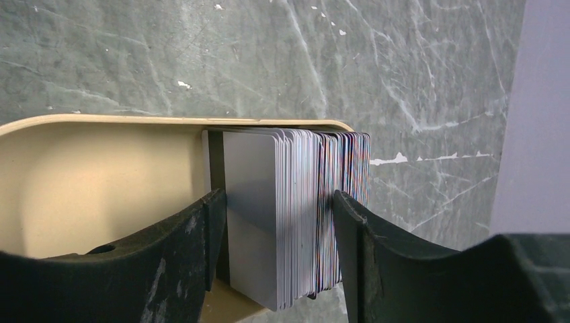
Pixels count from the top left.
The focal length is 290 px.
> How far is the tan tray at (x=101, y=173) from where the picture was taken?
0.136 meters
> Left of the end effector or right of it, where's the tan tray at (x=101, y=173)?
left
